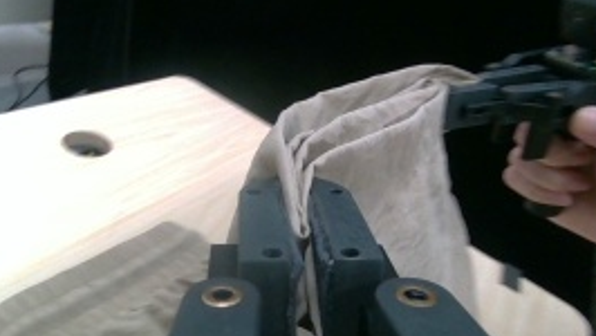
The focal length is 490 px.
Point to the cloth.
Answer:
(375, 160)

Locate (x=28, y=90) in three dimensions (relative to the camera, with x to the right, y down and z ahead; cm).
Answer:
(-103.3, -29.8, 176.9)

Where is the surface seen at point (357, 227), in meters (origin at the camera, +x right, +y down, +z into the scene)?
(0.011, 0.011, 0.090)

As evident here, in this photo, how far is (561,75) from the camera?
31.9 cm

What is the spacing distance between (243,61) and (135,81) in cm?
47.2

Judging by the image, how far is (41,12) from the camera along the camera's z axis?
1.72m

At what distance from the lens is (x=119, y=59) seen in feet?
5.24

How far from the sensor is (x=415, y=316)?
6.7cm

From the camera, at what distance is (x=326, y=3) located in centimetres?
128.3

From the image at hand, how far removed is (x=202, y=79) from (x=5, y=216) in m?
1.25

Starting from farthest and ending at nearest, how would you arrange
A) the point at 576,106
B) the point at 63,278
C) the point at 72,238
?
the point at 72,238 → the point at 63,278 → the point at 576,106

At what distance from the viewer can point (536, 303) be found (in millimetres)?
552

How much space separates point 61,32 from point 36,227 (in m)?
1.22

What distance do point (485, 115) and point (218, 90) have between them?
1.33 metres

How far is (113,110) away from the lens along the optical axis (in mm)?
563

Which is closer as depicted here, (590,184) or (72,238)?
(590,184)

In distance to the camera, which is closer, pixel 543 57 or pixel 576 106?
pixel 576 106

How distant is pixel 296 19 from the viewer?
133.8 centimetres
